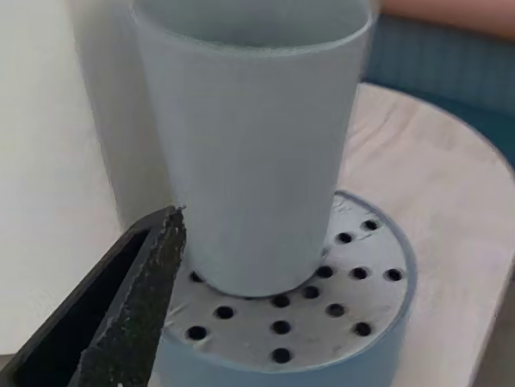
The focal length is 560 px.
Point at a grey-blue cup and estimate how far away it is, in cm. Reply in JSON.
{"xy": [251, 27], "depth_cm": 21.2}
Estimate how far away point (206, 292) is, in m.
0.23
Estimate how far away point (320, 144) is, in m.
0.18
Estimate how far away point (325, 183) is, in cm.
20.3
